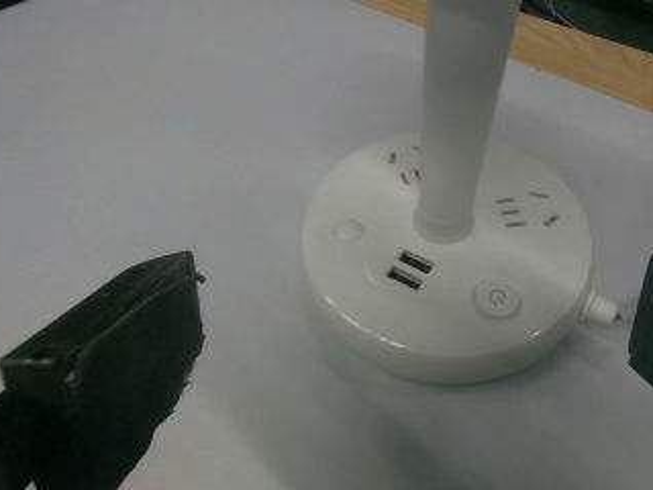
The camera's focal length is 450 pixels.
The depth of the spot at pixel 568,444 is 14.8 centimeters.
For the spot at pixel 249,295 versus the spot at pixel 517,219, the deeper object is the spot at pixel 249,295.
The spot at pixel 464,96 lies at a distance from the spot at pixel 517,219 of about 7.2 centimeters.
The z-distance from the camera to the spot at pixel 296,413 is 16.8 centimeters.
